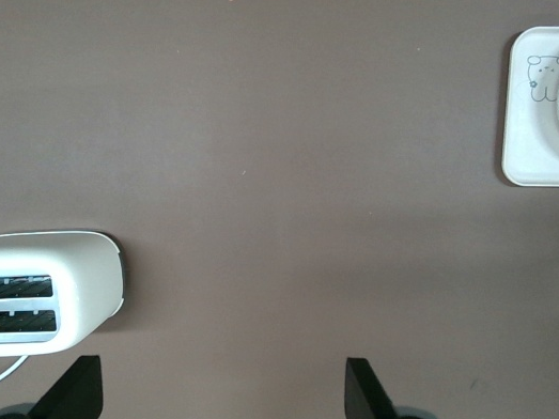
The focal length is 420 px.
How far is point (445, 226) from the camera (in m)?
0.616
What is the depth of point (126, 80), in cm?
60.5
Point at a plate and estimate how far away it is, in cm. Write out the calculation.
Position in the image: (539, 156)
Edge pixels: (545, 27), (545, 185)
Size in pixels = 185 - 27 = 158 px
True size ~ 22.3 cm
Distance from the camera = focal length * true size / size in pixels = 420 * 22.3 / 158 = 59.3 cm
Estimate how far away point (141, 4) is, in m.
0.594
